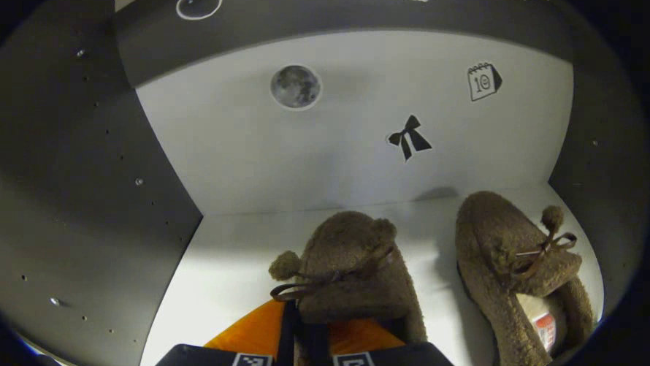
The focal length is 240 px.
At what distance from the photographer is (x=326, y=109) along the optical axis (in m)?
0.181

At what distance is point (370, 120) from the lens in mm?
187

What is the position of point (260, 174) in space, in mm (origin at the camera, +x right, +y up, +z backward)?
(-64, 9, -226)

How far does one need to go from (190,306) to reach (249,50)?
25.3cm

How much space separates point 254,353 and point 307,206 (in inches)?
7.68

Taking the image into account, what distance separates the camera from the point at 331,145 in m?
0.203

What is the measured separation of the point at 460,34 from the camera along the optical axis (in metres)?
0.127

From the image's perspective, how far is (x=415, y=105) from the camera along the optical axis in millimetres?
176

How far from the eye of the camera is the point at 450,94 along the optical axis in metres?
0.166

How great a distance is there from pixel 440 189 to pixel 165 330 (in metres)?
0.321

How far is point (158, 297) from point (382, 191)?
263mm

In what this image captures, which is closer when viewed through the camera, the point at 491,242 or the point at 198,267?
the point at 491,242

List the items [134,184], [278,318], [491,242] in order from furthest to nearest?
[134,184] > [491,242] > [278,318]

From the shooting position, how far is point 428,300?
0.148 meters

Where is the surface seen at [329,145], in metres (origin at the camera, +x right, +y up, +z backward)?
(0.005, 0.037, -0.204)

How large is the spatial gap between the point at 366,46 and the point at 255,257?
230 millimetres

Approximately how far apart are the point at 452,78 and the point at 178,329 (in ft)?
1.113

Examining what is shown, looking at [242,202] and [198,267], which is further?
[242,202]

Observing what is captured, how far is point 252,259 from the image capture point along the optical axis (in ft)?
0.679

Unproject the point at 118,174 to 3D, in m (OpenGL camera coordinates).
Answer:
(-0.177, 0.009, -0.143)

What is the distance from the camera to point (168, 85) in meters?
0.156

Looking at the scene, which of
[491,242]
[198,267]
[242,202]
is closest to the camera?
[491,242]

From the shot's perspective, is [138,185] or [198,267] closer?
[138,185]
